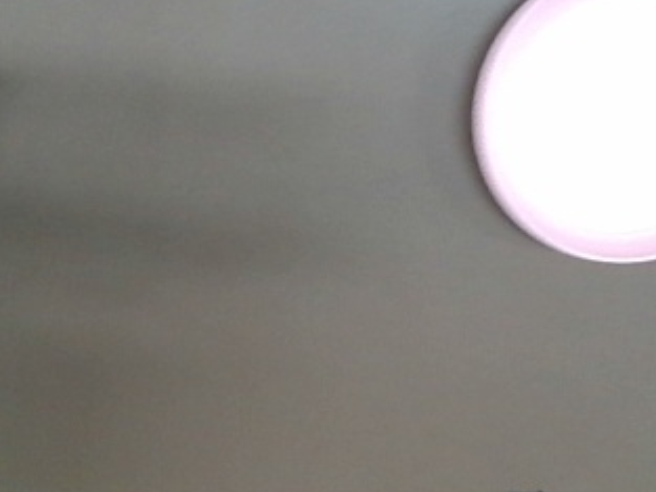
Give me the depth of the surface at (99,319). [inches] about 23.3 inches
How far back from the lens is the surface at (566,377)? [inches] about 23.1 inches
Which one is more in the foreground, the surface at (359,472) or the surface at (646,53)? the surface at (646,53)
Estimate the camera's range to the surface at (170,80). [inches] about 21.3 inches
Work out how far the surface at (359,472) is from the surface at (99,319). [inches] about 8.8 inches
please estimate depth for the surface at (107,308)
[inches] about 23.2 inches
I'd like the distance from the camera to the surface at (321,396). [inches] about 23.7 inches
